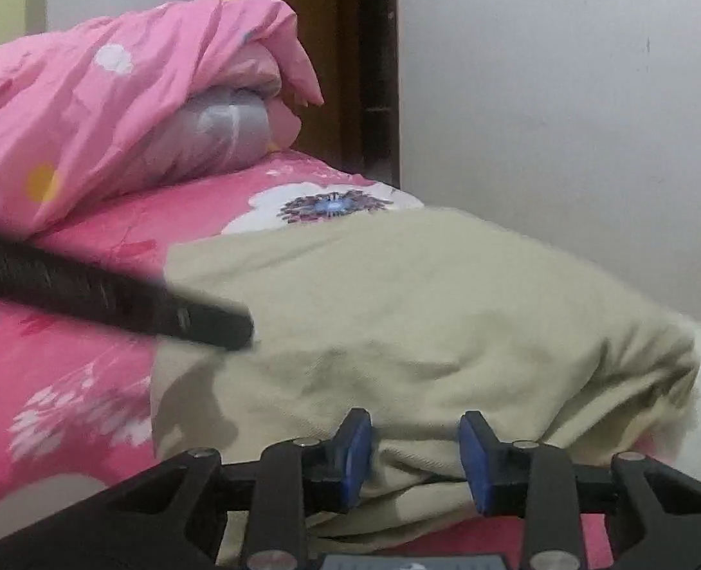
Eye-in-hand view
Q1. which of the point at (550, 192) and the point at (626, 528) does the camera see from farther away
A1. point at (550, 192)

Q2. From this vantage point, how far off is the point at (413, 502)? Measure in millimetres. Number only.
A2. 118

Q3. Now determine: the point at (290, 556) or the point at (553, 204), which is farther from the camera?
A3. point at (553, 204)

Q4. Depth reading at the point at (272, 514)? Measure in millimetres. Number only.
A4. 68

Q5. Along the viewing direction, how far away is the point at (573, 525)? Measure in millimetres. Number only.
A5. 58

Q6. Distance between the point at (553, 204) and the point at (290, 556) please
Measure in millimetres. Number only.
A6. 1225

